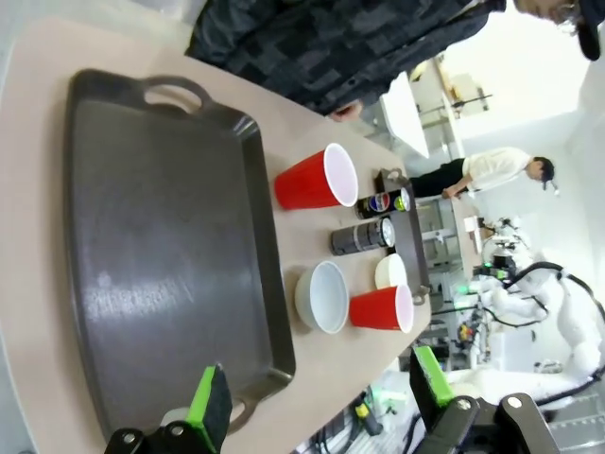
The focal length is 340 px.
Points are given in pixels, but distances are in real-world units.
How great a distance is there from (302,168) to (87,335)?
1.193ft

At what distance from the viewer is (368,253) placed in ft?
2.57

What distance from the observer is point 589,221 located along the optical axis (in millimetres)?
3357

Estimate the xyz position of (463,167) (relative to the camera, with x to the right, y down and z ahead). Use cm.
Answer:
(132.6, -52.8, 257.6)

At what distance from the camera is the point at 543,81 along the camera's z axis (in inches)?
121.19

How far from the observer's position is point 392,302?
59.7 centimetres

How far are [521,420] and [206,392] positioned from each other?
9.8 centimetres

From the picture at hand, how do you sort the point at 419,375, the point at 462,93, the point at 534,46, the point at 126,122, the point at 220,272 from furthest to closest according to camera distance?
the point at 462,93, the point at 534,46, the point at 220,272, the point at 126,122, the point at 419,375

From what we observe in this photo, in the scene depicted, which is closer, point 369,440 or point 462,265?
point 369,440

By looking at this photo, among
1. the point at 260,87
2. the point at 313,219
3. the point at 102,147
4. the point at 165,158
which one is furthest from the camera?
the point at 313,219

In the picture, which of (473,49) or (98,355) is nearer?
(98,355)

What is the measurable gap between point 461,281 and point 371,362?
1.91 m

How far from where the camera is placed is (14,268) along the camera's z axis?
0.22 metres

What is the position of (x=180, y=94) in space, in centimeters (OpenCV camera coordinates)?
(-15.6, -17.6, 39.6)

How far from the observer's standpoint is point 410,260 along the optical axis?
1038 millimetres

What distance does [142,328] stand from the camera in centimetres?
30.8

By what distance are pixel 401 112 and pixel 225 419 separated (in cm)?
146.1

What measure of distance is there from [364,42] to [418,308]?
830 mm

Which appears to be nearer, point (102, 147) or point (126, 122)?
point (102, 147)

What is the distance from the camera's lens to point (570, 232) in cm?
346.4

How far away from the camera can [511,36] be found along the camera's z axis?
9.466 ft

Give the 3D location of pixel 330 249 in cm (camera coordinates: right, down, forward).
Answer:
(5.4, 3.2, 64.8)

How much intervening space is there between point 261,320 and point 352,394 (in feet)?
0.99
